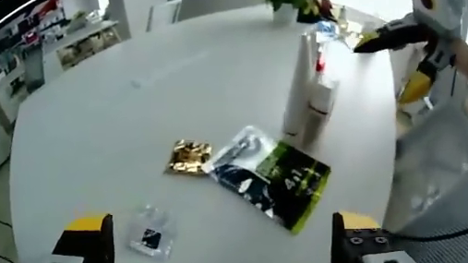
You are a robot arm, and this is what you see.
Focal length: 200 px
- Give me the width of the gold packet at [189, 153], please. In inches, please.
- 2.2in
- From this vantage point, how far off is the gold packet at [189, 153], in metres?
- 0.301m
